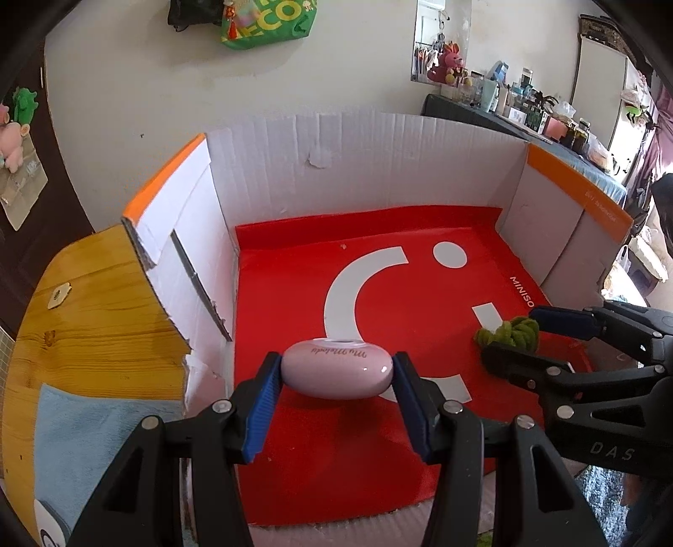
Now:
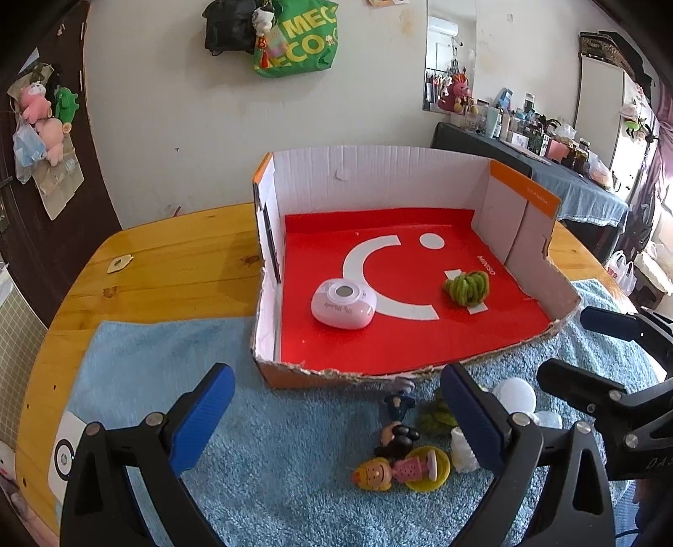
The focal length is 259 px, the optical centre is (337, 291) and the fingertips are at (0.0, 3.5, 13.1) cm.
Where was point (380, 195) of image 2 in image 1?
[377, 188]
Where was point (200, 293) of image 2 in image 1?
[133, 352]
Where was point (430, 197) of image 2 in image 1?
[446, 190]
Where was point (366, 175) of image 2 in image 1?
[356, 159]
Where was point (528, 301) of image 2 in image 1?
[575, 349]
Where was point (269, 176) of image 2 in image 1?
[193, 174]
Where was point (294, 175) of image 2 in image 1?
[243, 164]
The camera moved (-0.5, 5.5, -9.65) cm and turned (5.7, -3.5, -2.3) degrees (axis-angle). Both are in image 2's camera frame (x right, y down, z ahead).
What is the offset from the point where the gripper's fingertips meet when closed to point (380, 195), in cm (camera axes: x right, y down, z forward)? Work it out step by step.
Same point in image 1: (377, 188)
Lens distortion: too large to triangulate
Depth by eye ≈ 29.3 cm
Right of the camera ≈ 5.3 cm
Down from the camera ≈ -11.6 cm
From the fingertips = (right, down, depth) − fingertips = (5.3, -11.6, 29.3) − (0.0, 3.5, 13.1) = (5.3, -15.1, 16.2) cm
Would the fingertips close on that exact spot? no
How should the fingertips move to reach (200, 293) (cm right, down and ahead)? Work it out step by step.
Same point in image 1: (133, 352)
Lens distortion: too large to triangulate
Depth by eye ≈ 25.3 cm
Right of the camera ≈ -14.8 cm
Down from the camera ≈ 0.1 cm
From the fingertips = (right, down, depth) − fingertips = (-14.8, 0.1, 25.3) − (0.0, 3.5, 13.1) = (-14.8, -3.4, 12.2) cm
Would the fingertips close on that exact spot? no
